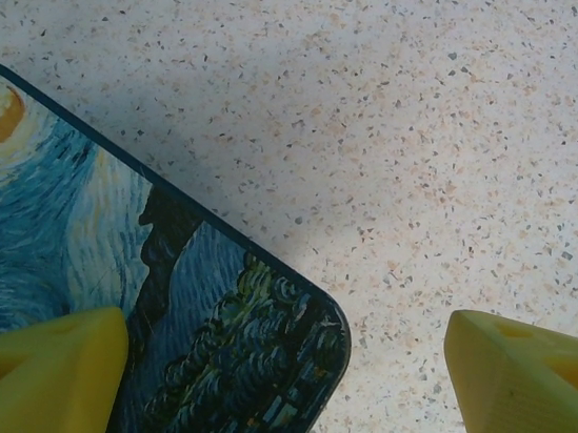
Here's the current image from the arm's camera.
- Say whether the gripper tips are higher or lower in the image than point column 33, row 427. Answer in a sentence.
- The gripper tips are higher in the image.
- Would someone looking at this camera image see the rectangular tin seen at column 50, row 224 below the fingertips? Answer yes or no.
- No.
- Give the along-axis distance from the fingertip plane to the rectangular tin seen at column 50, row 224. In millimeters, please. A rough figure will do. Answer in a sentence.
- The forward offset of the rectangular tin seen at column 50, row 224 from the gripper's fingertips along the gripper's pointing direction is 14 mm.
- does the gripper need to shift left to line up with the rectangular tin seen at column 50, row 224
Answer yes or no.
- yes
